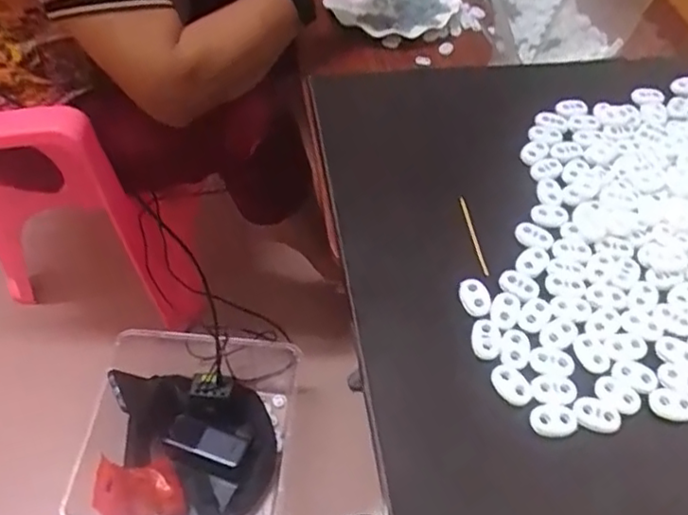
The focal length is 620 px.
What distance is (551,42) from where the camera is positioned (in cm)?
84.5

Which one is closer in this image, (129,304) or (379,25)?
(379,25)

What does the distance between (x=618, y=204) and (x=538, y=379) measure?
0.451 feet

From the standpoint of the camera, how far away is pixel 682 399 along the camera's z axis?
12.49 inches

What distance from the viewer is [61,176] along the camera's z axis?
95.0cm

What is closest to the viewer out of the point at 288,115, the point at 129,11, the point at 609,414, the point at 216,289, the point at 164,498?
the point at 609,414

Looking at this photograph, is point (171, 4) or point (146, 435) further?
point (146, 435)

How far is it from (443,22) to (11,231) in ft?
2.819

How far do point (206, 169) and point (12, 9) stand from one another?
0.323 meters

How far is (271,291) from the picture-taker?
47.05 inches

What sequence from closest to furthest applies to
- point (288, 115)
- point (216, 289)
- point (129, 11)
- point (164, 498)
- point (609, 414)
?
point (609, 414) → point (129, 11) → point (288, 115) → point (164, 498) → point (216, 289)

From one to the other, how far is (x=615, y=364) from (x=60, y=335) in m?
1.259

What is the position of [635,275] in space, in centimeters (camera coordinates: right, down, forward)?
(16.9, 1.0, 36.1)

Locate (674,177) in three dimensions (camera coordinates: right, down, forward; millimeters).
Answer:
(213, -52, 402)

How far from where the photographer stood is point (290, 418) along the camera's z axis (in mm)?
1055

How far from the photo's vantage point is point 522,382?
0.318 m

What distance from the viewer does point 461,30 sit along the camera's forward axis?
2.880 feet

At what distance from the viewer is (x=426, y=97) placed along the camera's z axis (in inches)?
17.87

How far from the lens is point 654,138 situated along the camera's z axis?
42.9 centimetres

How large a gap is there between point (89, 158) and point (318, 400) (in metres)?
0.530

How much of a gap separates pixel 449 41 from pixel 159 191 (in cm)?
47.1

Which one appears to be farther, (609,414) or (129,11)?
(129,11)

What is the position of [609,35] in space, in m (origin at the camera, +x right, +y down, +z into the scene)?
(0.361, -0.301, 0.845)
